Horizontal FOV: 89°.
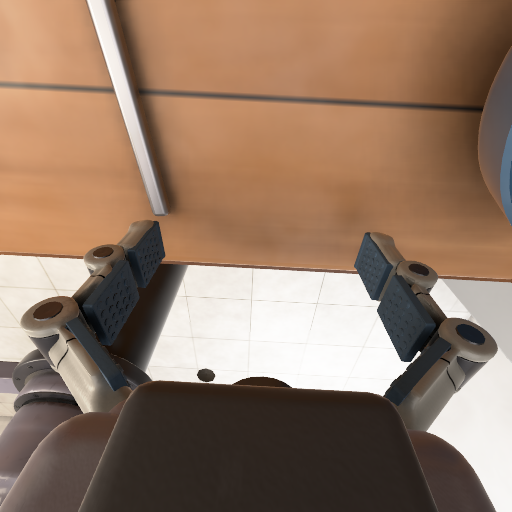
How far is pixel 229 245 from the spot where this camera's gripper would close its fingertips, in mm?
38

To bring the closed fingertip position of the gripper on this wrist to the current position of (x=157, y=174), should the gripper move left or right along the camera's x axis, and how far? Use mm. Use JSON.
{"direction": "left", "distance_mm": 56}

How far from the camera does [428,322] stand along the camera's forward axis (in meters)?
0.085

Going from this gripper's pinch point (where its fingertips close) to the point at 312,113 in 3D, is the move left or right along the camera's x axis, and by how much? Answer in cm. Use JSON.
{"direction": "right", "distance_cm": 2.5}

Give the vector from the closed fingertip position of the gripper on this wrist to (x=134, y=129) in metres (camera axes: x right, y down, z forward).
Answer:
(-0.061, -0.054, -0.016)

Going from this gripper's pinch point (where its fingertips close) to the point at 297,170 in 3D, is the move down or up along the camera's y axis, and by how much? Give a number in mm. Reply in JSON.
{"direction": "up", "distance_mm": 40}

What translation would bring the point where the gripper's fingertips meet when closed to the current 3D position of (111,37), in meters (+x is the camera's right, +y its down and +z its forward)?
(-0.061, -0.082, -0.036)

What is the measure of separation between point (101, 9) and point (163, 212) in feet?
0.284

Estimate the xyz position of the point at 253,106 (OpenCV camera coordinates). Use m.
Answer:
(-0.001, -0.072, 0.124)

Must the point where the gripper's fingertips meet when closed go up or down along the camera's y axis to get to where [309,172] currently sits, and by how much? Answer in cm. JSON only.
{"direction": "up", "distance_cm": 3.9}

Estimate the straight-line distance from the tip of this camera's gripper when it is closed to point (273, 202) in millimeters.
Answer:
29

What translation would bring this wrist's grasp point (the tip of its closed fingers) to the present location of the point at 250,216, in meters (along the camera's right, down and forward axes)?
(-0.006, -0.017, 0.018)

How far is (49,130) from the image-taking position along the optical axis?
5.25 inches

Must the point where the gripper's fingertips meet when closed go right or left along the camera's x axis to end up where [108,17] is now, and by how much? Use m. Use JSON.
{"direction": "left", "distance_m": 0.060}

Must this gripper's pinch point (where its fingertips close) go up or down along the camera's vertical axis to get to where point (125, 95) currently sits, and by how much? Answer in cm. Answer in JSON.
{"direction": "up", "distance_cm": 6.6}

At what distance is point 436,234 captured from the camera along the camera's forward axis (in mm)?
161

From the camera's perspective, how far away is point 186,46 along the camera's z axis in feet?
0.365

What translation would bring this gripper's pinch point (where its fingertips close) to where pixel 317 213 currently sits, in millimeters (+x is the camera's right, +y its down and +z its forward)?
(35, -19, 16)
